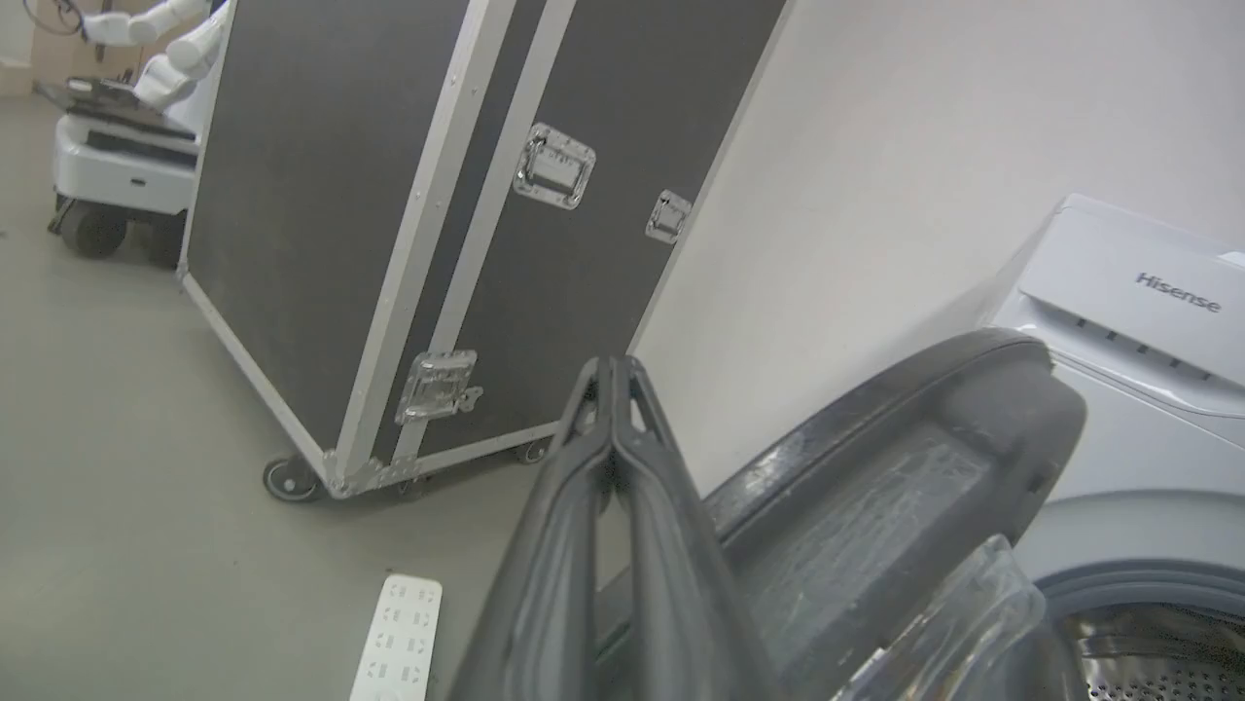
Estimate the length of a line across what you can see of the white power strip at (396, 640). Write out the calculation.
Actual size ≈ 10.4 cm
Opposite edges: (366, 636), (434, 646)
Size in pixels = √((434 − 366)² + (646 − 636)²) = 69 px
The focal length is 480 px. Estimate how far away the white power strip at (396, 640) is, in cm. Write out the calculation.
Distance = focal length × actual size / size in pixels = 480 × 10.4 / 69 = 72.3 cm
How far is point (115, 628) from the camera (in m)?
0.600
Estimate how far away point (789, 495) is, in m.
0.119
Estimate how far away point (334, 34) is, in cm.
77.4
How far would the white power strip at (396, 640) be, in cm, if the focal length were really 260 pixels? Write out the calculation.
Distance = focal length × actual size / size in pixels = 260 × 10.4 / 69 = 39.2 cm
